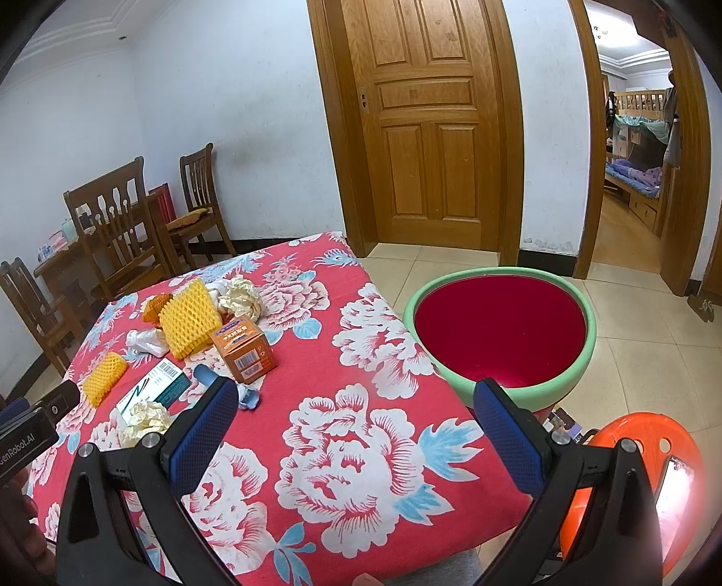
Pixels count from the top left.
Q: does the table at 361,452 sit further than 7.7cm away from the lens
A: Yes.
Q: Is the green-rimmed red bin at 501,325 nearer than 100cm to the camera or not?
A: Yes.
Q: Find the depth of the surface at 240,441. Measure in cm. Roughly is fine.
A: Approximately 19cm.
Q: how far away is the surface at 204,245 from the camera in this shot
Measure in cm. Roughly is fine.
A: Approximately 208cm.
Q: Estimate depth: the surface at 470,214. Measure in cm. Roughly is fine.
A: Approximately 151cm.
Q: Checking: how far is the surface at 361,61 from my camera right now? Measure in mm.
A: Approximately 1200mm.
